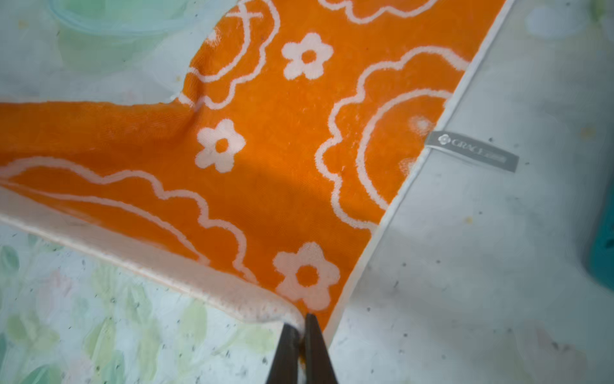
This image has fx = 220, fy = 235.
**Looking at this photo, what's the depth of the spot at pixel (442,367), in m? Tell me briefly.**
The spot at pixel (442,367) sits 0.138 m from the camera.

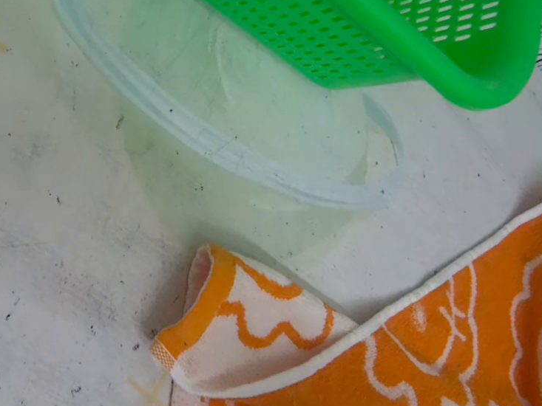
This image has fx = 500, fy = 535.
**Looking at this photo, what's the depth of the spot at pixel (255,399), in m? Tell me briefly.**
The spot at pixel (255,399) sits 0.285 m from the camera.

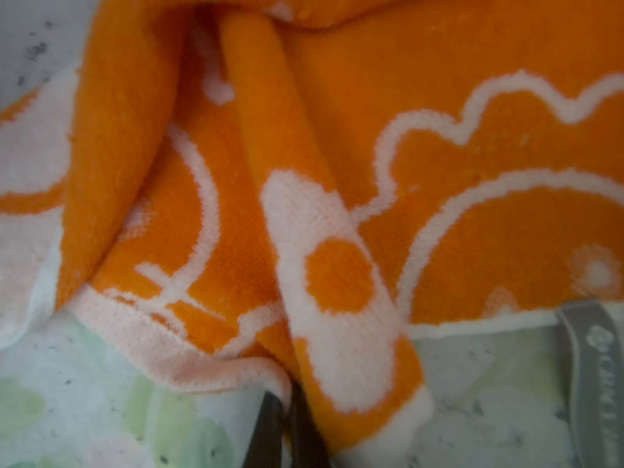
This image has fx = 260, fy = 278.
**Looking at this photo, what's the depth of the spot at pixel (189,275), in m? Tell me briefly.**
The spot at pixel (189,275) sits 0.084 m from the camera.

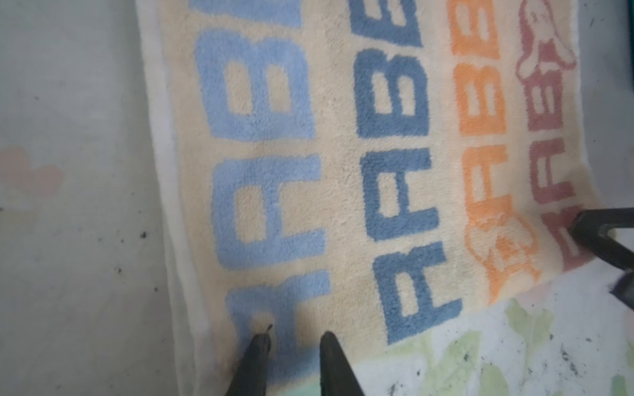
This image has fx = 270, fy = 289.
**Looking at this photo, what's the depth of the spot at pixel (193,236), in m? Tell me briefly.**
The spot at pixel (193,236) sits 0.085 m from the camera.

